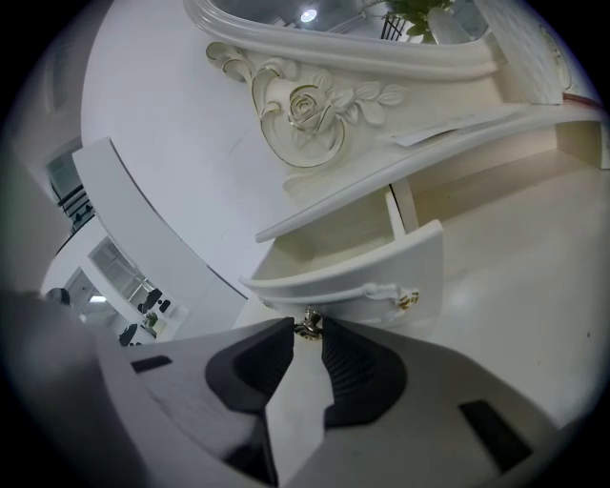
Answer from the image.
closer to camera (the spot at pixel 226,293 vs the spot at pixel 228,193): spot at pixel 228,193
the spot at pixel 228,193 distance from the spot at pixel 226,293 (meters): 0.61
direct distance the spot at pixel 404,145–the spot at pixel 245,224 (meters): 0.40
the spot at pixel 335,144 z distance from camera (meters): 0.18
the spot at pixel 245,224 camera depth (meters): 0.39
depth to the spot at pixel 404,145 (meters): 0.08
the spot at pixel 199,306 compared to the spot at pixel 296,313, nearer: spot at pixel 296,313
